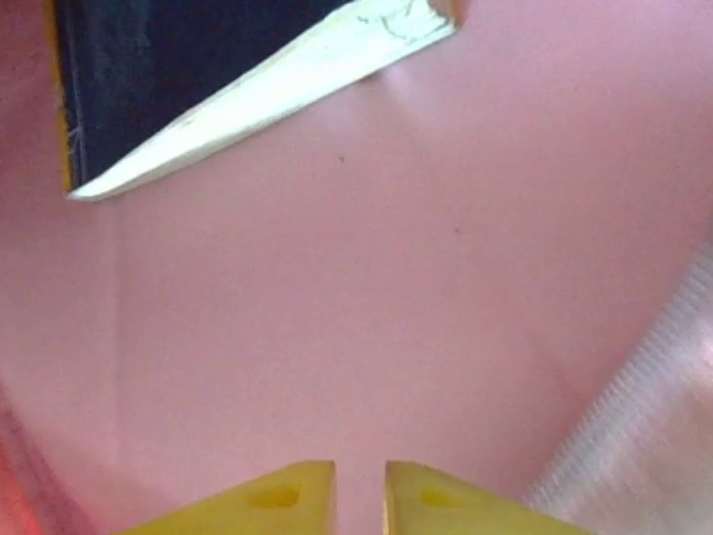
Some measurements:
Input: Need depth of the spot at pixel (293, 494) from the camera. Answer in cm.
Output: Close to 8.2 cm.
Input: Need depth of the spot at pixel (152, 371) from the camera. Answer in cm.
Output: Close to 24.0 cm.
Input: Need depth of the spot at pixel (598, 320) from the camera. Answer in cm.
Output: Close to 16.6 cm.
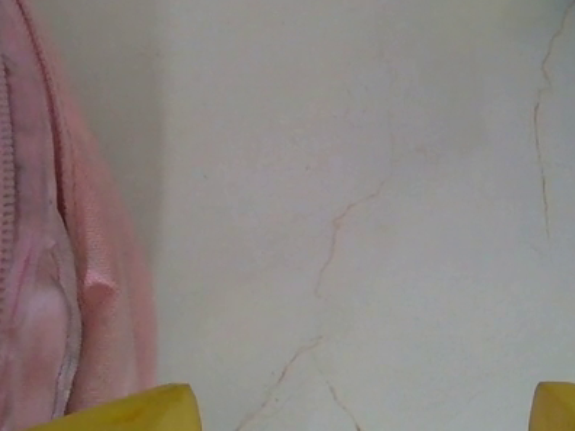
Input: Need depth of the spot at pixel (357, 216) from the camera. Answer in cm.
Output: Close to 22.3 cm.
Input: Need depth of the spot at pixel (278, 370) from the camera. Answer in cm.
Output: Close to 20.2 cm.
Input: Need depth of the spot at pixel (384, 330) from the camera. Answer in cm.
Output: Close to 21.6 cm.
